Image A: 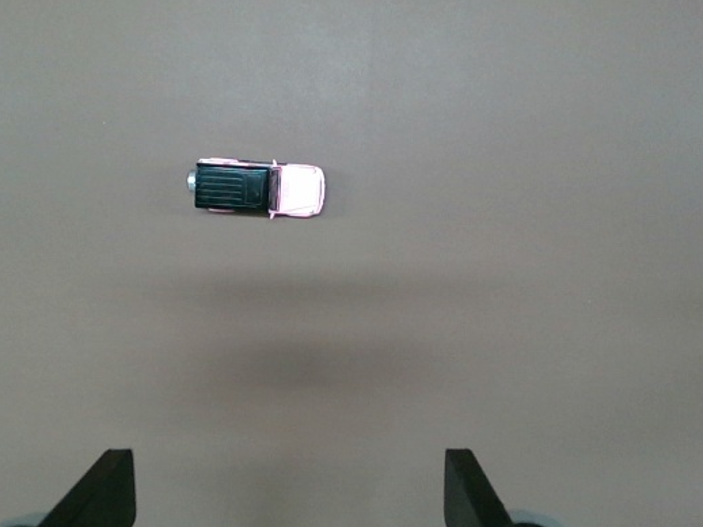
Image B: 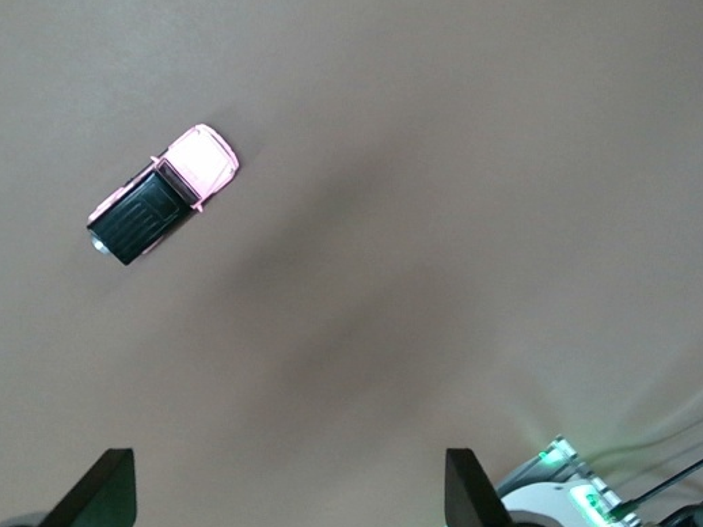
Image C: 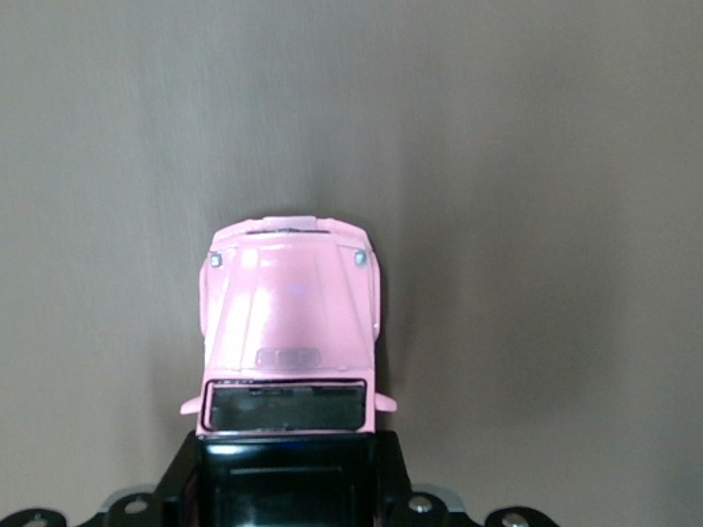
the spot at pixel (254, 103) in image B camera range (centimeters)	43.4
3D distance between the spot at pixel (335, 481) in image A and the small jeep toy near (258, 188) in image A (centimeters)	34.7
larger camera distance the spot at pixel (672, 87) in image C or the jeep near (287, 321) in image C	spot at pixel (672, 87) in image C
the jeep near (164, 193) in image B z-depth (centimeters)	39.7
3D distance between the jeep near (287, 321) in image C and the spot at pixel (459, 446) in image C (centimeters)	8.2
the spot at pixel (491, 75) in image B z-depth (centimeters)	47.4
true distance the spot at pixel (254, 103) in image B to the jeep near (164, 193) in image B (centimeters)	10.8
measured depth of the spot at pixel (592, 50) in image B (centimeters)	49.0
